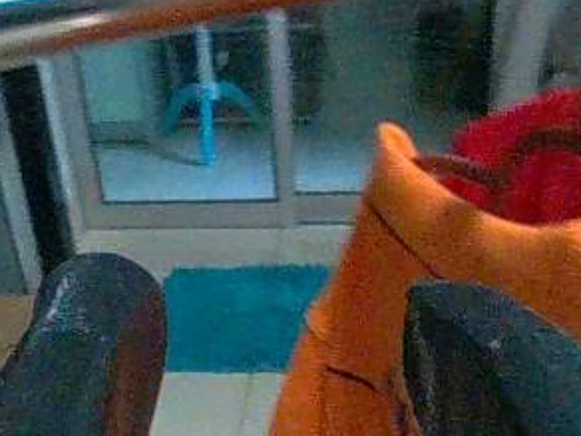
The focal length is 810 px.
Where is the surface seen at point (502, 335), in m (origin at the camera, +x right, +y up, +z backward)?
(0.021, -0.012, -0.081)

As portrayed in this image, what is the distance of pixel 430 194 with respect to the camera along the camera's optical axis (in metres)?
0.276

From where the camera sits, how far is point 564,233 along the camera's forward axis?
0.709 feet

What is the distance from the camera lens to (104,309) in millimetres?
81

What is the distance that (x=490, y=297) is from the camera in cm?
9.2

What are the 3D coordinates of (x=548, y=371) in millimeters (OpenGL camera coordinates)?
(23, -14, -75)

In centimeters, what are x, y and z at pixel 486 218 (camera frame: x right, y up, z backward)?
(5.9, 0.0, -24.8)

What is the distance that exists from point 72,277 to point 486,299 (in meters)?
0.047

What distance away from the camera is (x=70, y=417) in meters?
0.065

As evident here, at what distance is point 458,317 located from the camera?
0.087 m

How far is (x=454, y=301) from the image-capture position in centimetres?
9.2

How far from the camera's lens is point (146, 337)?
0.292ft

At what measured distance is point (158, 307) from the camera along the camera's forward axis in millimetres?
95
